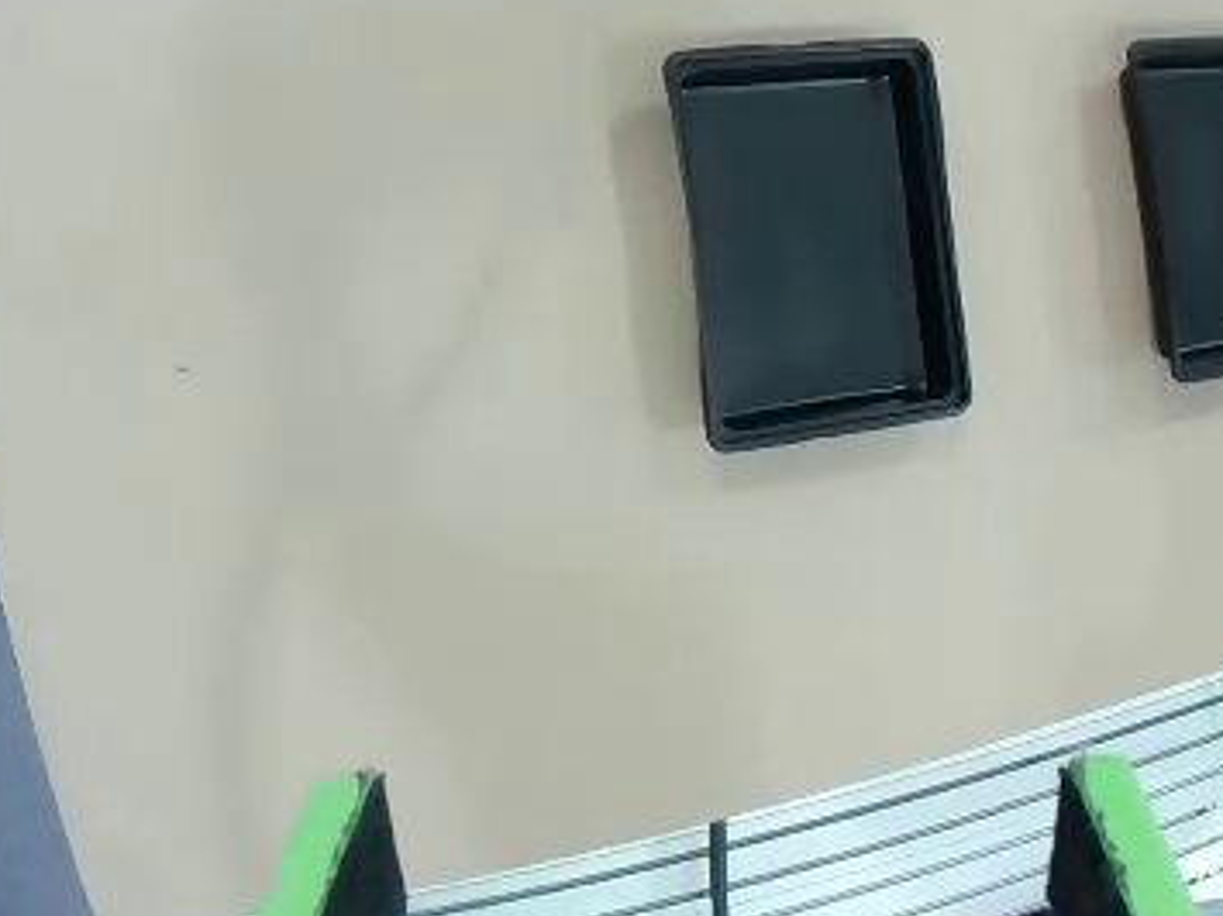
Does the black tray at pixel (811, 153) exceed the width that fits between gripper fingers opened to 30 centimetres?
no

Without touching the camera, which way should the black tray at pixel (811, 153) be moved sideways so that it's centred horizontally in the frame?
left

